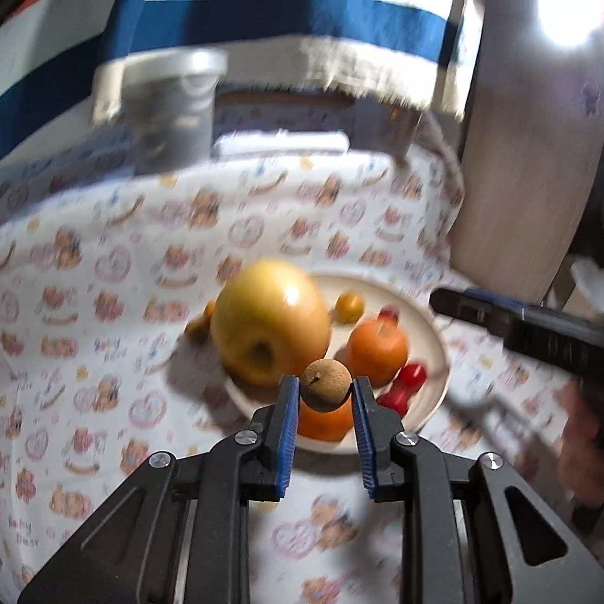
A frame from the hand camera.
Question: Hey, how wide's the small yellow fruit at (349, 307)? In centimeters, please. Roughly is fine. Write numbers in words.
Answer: Three centimetres

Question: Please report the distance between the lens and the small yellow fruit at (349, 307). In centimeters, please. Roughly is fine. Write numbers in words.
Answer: Twenty-seven centimetres

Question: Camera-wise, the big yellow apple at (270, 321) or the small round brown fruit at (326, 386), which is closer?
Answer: The small round brown fruit

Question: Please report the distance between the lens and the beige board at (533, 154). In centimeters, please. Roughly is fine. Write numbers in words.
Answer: Twenty-five centimetres

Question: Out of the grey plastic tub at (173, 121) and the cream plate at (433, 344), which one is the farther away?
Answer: The cream plate

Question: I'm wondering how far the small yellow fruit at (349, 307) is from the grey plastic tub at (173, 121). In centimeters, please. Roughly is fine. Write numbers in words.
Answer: Twenty-three centimetres

